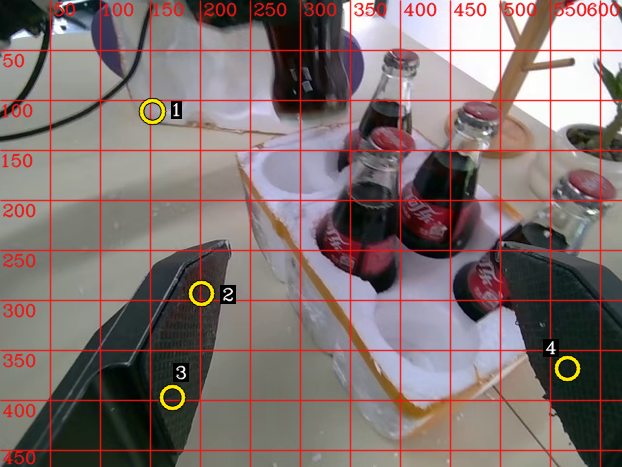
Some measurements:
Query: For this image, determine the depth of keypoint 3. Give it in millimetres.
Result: approximately 66 mm
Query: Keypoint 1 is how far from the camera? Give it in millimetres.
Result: approximately 509 mm
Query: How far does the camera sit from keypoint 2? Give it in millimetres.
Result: approximately 81 mm
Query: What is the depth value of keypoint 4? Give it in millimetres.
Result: approximately 73 mm
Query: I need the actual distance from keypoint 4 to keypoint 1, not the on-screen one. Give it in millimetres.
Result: approximately 540 mm
